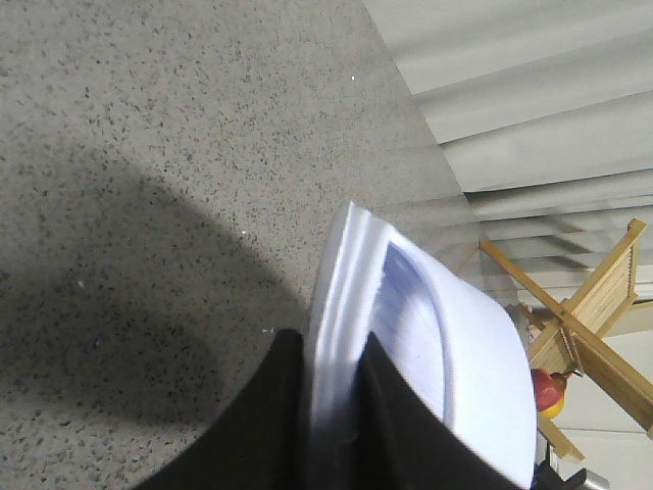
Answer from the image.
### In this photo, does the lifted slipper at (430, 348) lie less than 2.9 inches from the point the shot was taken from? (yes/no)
no

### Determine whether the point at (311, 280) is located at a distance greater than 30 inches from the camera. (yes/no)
no

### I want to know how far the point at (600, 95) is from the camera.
About 25.0 inches.

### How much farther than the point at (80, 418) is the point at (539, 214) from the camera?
The gap is 31.8 inches.

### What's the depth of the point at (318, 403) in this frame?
The depth is 3.5 inches.

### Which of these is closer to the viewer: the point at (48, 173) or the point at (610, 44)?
The closer one is the point at (48, 173).

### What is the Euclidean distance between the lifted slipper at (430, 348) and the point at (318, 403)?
That's roughly 2.6 inches.

